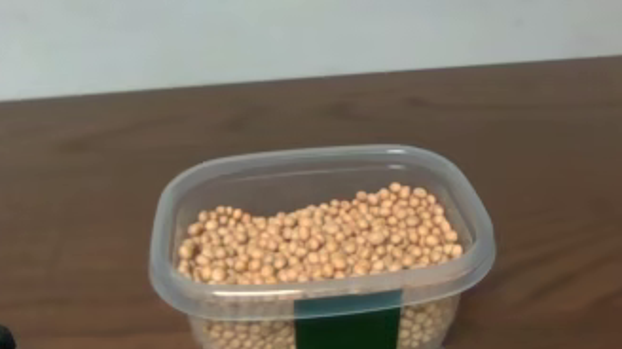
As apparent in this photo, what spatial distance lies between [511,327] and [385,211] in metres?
0.092

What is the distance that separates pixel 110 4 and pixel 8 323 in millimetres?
323

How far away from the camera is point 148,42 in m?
0.586

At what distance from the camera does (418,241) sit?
0.313 meters

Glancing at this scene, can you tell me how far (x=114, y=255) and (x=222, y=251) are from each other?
115mm

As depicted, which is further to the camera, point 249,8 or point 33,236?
point 249,8

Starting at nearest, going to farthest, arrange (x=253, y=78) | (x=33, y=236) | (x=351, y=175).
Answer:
1. (x=351, y=175)
2. (x=33, y=236)
3. (x=253, y=78)

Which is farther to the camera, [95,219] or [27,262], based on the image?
[95,219]

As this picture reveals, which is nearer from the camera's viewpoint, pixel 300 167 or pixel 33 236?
pixel 300 167

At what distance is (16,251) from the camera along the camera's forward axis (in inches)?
15.78

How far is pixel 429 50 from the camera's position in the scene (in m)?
0.626

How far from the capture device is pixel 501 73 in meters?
0.624

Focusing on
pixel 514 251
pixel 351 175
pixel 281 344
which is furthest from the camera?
pixel 514 251

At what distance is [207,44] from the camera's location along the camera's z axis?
59.3 centimetres

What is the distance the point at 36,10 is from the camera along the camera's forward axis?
55.7 cm

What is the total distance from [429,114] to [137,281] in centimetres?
30.0

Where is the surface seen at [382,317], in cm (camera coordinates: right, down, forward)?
(3.1, 6.2, 26.7)

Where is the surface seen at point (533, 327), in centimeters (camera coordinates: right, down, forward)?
(12.1, 8.2, 33.1)

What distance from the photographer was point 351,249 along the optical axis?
30.9 cm

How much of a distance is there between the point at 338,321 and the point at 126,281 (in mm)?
164

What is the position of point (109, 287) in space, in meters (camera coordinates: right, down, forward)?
(-0.120, 0.067, 0.369)

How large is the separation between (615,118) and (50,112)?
0.513 metres

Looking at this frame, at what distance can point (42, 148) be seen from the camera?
0.517 m
